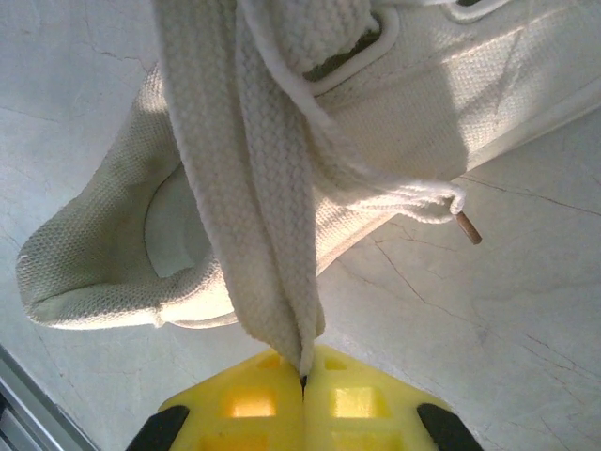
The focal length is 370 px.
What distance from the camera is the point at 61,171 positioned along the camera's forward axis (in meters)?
0.227

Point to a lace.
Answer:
[264,188]

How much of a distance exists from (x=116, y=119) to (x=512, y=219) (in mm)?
199

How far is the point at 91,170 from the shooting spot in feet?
0.708

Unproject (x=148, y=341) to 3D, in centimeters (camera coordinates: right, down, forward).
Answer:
(-8.5, 6.6, 21.2)

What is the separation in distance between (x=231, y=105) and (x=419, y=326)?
12.1 centimetres

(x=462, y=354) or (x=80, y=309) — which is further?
(x=462, y=354)

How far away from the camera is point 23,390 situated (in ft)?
0.886

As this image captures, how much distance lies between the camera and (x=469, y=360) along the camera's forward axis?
14.3 cm

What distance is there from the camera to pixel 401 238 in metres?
0.148

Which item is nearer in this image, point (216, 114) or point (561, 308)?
point (216, 114)

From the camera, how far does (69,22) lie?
0.688ft

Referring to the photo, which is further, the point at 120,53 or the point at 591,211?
the point at 120,53

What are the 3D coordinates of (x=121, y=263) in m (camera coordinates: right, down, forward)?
(-0.059, 0.012, 0.123)

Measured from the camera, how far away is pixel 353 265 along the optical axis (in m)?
0.158

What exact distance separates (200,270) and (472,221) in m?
0.100

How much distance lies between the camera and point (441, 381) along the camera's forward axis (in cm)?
14.8

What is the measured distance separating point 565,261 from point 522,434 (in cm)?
6.8
